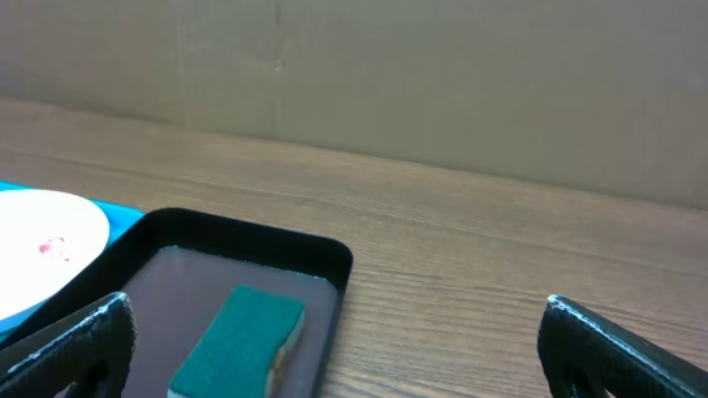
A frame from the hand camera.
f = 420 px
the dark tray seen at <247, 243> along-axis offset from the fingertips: 24 cm.
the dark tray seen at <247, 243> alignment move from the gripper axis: 8 cm left; 15 cm down.
